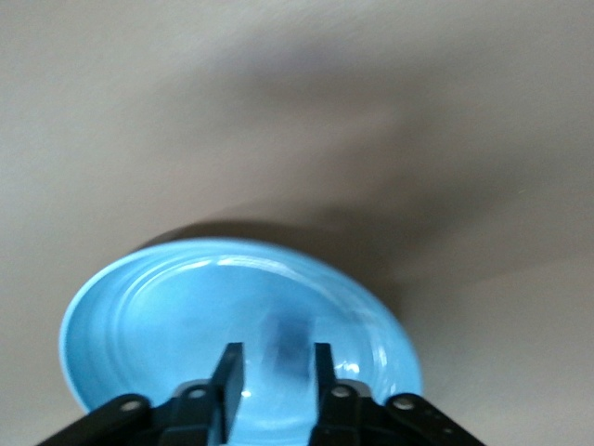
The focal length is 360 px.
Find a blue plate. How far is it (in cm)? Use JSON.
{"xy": [149, 325], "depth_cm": 20.2}
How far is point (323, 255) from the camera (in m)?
0.181
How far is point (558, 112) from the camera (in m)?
0.144
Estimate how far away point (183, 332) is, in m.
0.203
